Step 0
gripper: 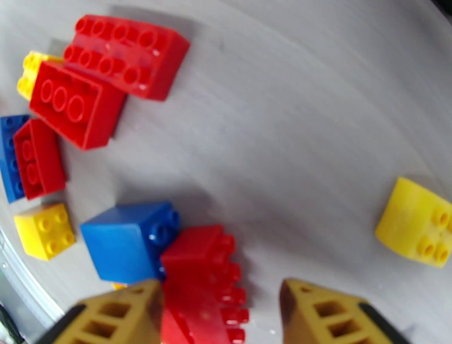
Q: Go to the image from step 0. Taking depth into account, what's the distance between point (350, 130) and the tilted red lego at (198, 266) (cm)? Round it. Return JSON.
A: {"result_cm": 8}
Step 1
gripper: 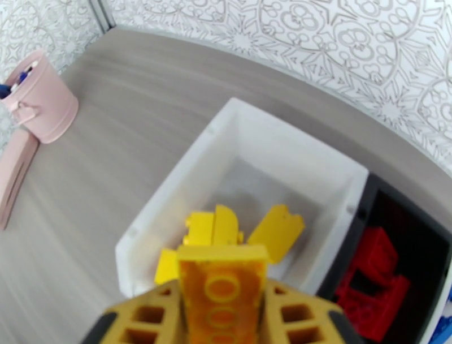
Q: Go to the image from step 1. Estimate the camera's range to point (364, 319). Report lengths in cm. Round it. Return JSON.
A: {"result_cm": 14}
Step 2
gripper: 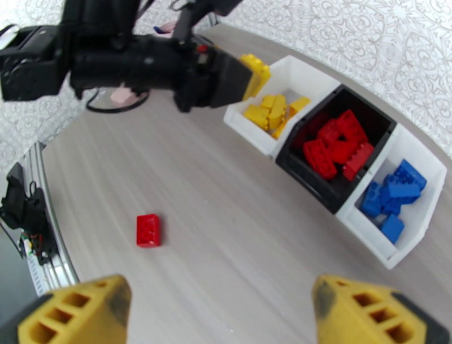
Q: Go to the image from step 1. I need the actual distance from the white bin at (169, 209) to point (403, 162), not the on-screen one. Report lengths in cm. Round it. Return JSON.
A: {"result_cm": 28}
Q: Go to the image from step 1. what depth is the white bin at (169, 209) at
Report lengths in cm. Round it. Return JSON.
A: {"result_cm": 16}
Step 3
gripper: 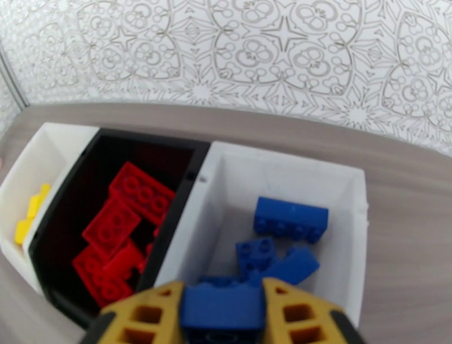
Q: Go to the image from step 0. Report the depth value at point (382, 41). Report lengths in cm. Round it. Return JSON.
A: {"result_cm": 8}
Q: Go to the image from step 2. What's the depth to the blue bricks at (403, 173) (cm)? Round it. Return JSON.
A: {"result_cm": 30}
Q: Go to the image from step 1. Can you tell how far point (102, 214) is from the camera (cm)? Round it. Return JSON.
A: {"result_cm": 23}
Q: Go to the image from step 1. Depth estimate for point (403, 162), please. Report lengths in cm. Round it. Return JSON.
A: {"result_cm": 23}
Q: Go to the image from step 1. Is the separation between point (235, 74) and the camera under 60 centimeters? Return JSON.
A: {"result": true}
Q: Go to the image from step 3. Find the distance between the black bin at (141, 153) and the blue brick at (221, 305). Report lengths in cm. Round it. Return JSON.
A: {"result_cm": 16}
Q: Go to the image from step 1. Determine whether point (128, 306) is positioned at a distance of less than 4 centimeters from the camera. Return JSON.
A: {"result": false}
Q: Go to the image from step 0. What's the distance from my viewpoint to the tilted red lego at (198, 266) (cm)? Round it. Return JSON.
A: {"result_cm": 8}
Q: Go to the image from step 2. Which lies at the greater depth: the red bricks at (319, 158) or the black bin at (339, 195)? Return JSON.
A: {"result": "red bricks"}
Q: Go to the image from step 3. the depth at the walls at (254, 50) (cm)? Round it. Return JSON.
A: {"result_cm": 28}
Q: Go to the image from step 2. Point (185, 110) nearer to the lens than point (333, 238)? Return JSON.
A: {"result": true}
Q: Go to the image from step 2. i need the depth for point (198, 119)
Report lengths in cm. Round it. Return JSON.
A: {"result_cm": 46}
